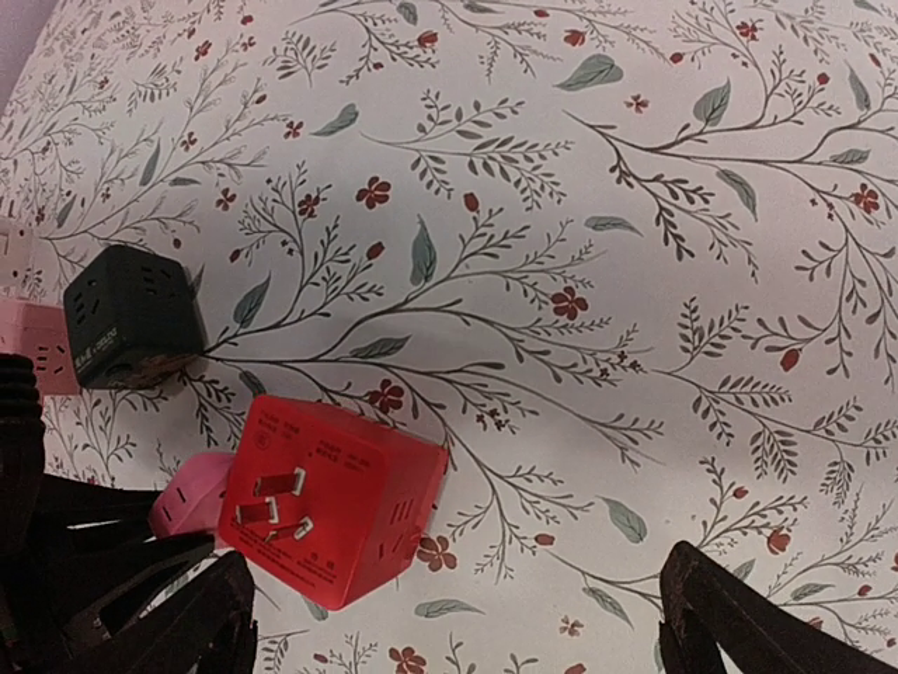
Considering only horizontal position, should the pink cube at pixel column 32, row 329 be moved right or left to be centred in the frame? right
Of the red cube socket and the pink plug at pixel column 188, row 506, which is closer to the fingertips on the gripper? red cube socket
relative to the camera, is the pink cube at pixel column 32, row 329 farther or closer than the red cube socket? farther
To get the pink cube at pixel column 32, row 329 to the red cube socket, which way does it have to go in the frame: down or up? down
